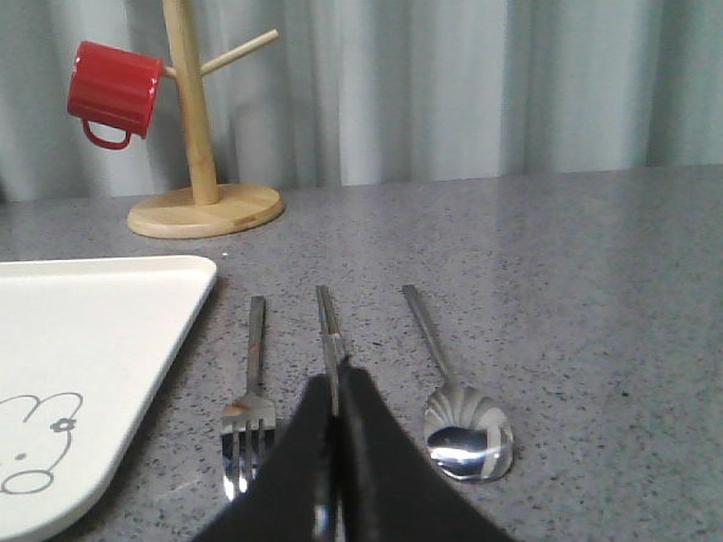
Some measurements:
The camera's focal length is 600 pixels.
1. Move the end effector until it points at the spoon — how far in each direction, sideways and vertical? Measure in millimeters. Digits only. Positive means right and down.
[55, 89]
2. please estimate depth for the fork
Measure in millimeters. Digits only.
258
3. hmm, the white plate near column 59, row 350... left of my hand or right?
left
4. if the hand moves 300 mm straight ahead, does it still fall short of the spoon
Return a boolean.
false
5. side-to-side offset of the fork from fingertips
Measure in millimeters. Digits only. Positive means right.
-38
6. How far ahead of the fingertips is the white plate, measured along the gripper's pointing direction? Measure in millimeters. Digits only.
210
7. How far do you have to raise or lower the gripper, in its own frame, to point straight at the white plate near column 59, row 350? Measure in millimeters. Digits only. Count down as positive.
106
